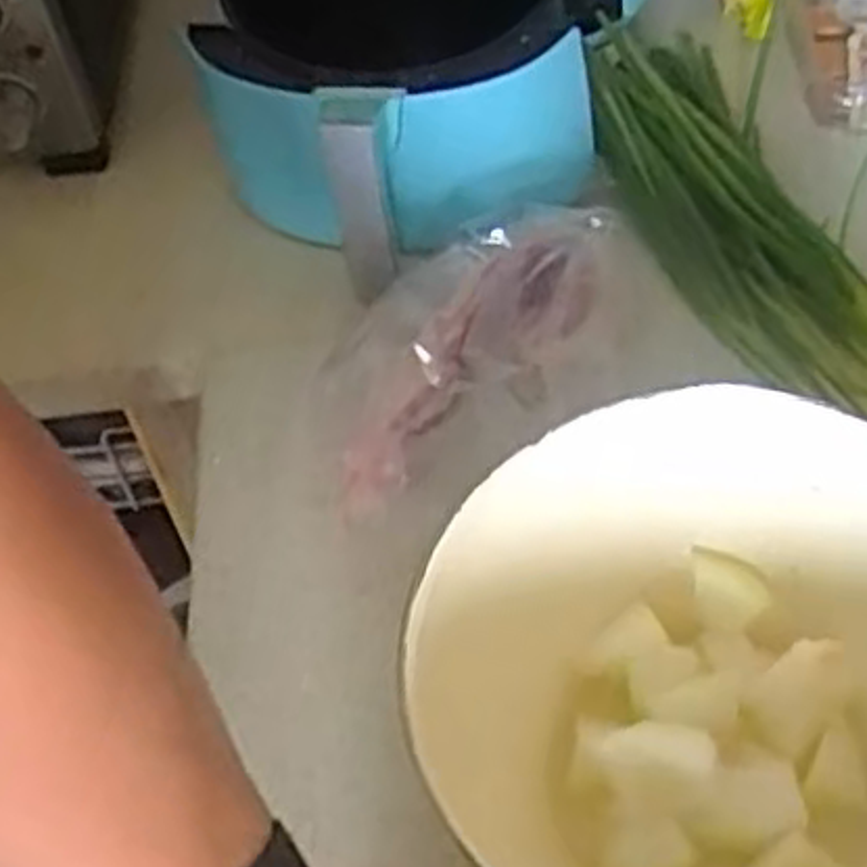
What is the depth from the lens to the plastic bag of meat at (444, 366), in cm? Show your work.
Opposite edges: (321, 433), (609, 256)
Real size parallel to the image plane ≈ 19.3 cm
Size in pixels = sqrt((609 - 321)^2 + (433 - 256)^2) = 338 px
Focal length ≈ 1250 px
Distance from the camera = focal length * real size / size in pixels = 1250 * 19.3 / 338 = 71.4 cm
